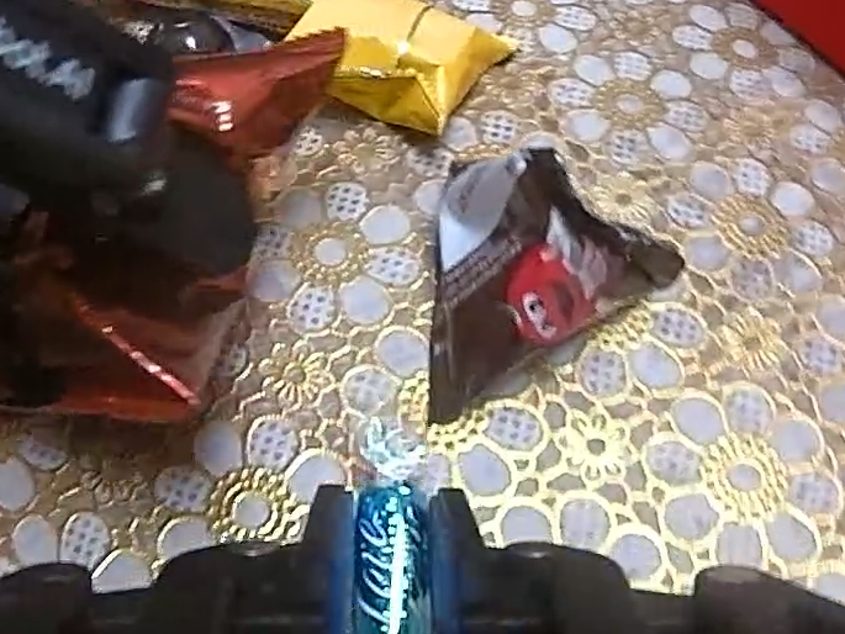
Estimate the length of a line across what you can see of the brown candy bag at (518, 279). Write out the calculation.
Real span ≈ 4.2 cm
Edges: (451, 174), (559, 344)
Apparent span = √((559 - 451)² + (344 - 174)²) = 201 px
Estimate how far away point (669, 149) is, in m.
0.231
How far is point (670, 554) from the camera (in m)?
0.173
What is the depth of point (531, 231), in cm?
17.0
